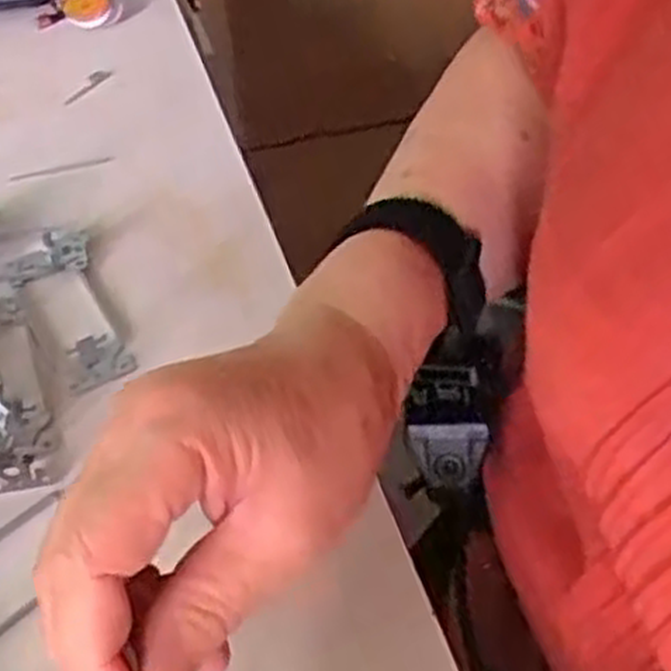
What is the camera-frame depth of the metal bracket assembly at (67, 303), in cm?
46.2
